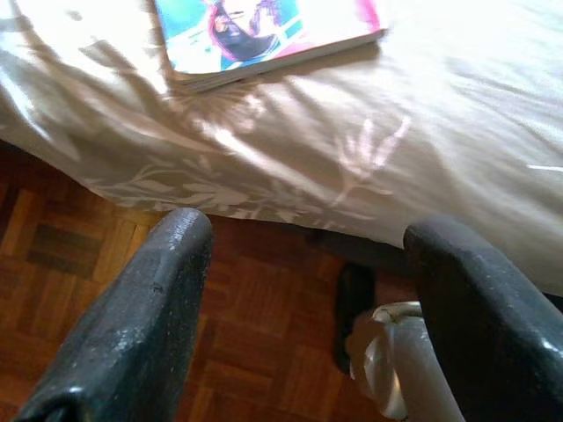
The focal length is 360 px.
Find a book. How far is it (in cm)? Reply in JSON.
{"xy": [222, 41], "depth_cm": 24.2}
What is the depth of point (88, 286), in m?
0.72
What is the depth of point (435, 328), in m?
0.09
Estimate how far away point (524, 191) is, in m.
0.24
